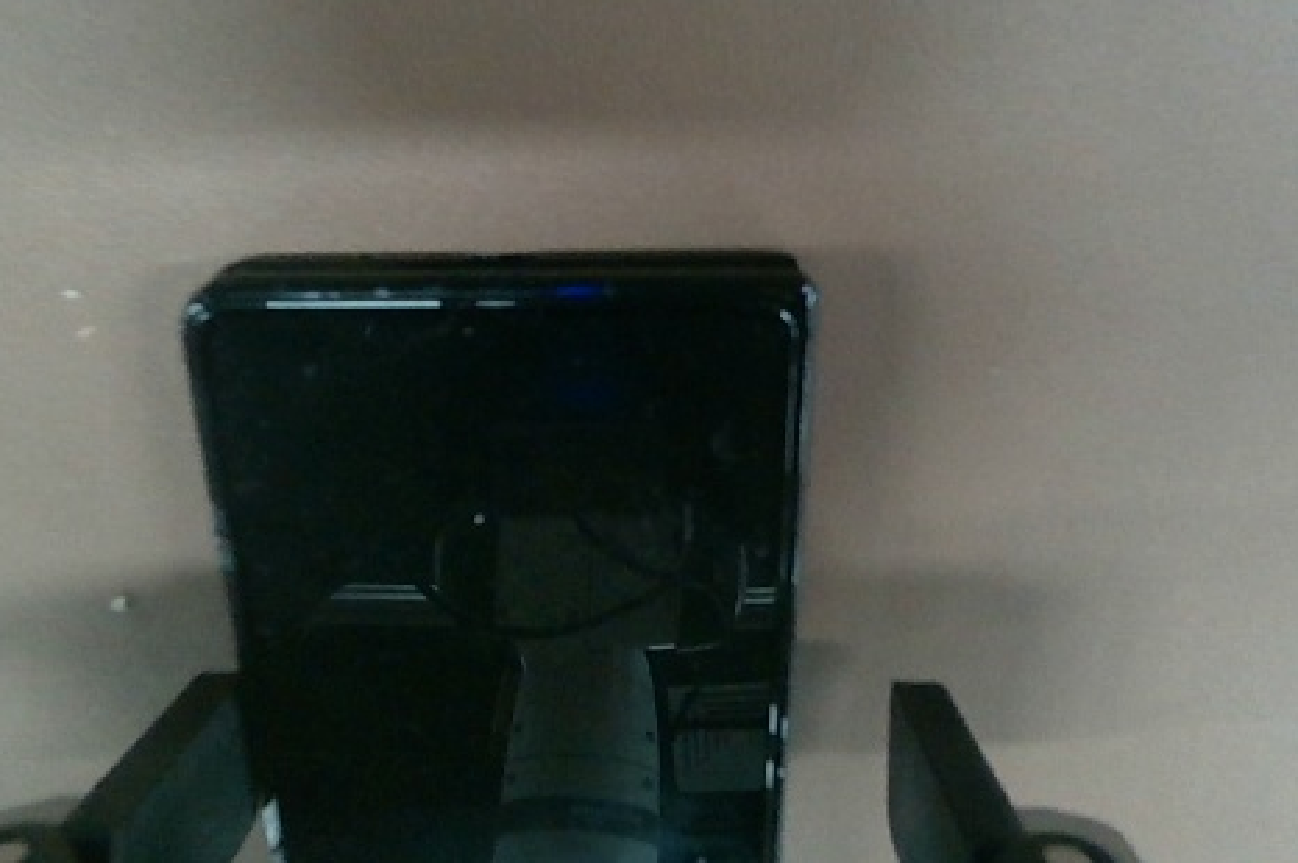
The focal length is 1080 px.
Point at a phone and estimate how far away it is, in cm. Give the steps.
Location: (508, 477)
Edges: (235, 615), (792, 615)
Span in pixels = 792 − 235 = 557 px
True span ≈ 6.9 cm
Distance = focal length × true span / span in pixels = 1080 × 6.9 / 557 = 13.4 cm
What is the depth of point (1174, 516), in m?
0.14
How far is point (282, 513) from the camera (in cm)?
12.7
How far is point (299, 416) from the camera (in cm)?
12.3
